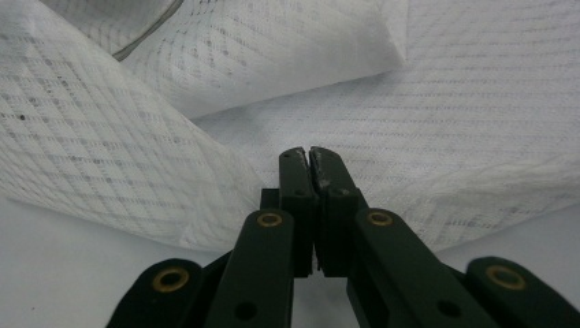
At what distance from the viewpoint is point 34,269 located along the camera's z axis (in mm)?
124

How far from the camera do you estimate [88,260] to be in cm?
12.1

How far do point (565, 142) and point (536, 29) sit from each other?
1.91 inches

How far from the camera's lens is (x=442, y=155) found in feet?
0.35

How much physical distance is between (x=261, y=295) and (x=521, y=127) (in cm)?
10.8

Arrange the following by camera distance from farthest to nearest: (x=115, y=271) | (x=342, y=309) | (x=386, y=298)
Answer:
1. (x=115, y=271)
2. (x=342, y=309)
3. (x=386, y=298)

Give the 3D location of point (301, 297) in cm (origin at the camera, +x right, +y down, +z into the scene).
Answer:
(0.4, 4.5, 10.0)

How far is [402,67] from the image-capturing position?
0.409 ft

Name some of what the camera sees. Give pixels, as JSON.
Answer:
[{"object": "cloth", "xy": [103, 137]}]

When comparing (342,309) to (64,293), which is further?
(64,293)

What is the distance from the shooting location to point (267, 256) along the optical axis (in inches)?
2.33

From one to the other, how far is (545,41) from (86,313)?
20.4 centimetres

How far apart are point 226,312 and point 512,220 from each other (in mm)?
96

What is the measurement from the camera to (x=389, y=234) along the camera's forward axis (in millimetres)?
65

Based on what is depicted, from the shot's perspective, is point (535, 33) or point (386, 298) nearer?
point (386, 298)

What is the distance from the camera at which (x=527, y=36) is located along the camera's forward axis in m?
0.12

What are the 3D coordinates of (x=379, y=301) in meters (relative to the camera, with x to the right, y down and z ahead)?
(0.019, 0.029, 0.063)

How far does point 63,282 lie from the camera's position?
4.70 inches
